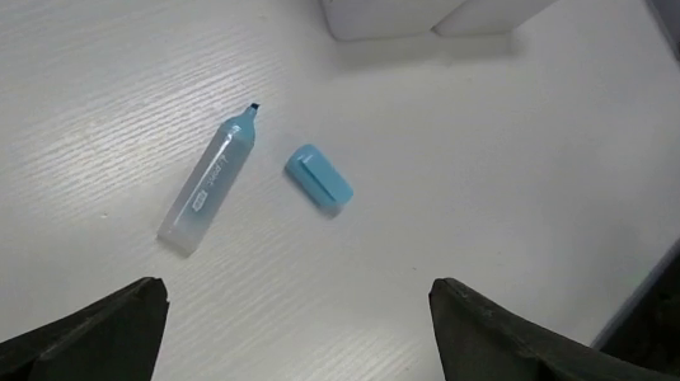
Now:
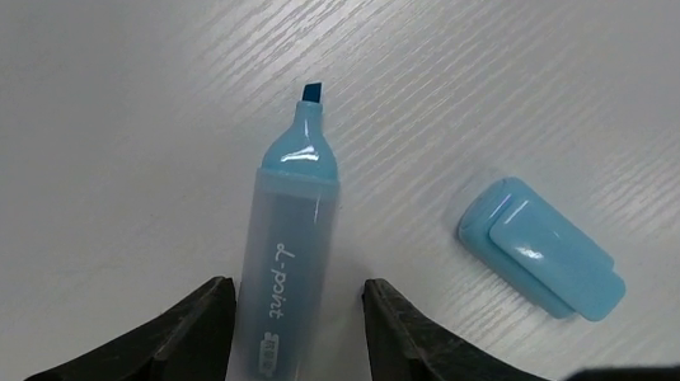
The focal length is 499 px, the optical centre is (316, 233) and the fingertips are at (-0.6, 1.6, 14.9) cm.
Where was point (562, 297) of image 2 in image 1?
[329, 193]
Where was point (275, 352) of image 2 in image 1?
[203, 200]
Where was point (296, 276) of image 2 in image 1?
[225, 170]
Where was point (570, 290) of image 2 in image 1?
[333, 190]
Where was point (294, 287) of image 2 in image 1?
[223, 174]
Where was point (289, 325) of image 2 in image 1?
[214, 189]
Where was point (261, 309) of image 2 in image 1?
[202, 179]
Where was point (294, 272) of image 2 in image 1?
[225, 168]
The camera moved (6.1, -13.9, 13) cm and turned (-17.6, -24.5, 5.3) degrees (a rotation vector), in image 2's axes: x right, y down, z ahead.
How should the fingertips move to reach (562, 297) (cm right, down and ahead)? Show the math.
Same point in image 1: (329, 193)
Lens distortion: small
Without the rotation = (329, 193) rotated by (17.6, 24.5, -5.3) degrees = (559, 0)
Shift in y = 0 - 297 = -297 px
Pixels from centre = 0 - 233 = -233 px
Depth = (focal length · move down - pixels from centre · move ahead) / shift = (499 · (-13.9) - (-233) · 13) / (-297) = (-6936.1 - (-3029)) / (-297) = -3907.1 / (-297) = 13.2 cm
Right of the camera = (x - centre x) · depth / focal length = (562 - 316) · 13.2 / 499 = 6.5 cm
Down from the camera = (y - centre y) · depth / focal length = (297 - 233) · 13.2 / 499 = 1.7 cm
Offset = (right, down, depth) - fingertips = (6.5, 1.7, 13.2) - (-0.6, 1.6, 14.9) = (7.1, 0.1, -1.7) cm
Between the fingers? no
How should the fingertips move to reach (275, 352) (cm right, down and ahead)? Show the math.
Same point in image 1: (203, 200)
Lens distortion: small
Without the rotation = (203, 200) rotated by (17.6, 24.5, -5.3) degrees = (410, 37)
Shift in y = 37 - 352 = -315 px
Pixels from centre = 37 - 233 = -196 px
Depth = (focal length · move down - pixels from centre · move ahead) / shift = (499 · (-13.9) - (-196) · 13) / (-315) = (-6936.1 - (-2548)) / (-315) = -4388.1 / (-315) = 13.9 cm
Right of the camera = (x - centre x) · depth / focal length = (275 - 316) · 13.9 / 499 = -1.1 cm
Down from the camera = (y - centre y) · depth / focal length = (352 - 233) · 13.9 / 499 = 3.3 cm
Offset = (right, down, depth) - fingertips = (-1.1, 3.3, 13.9) - (-0.6, 1.6, 14.9) = (-0.5, 1.7, -1.0) cm
Between the fingers? yes
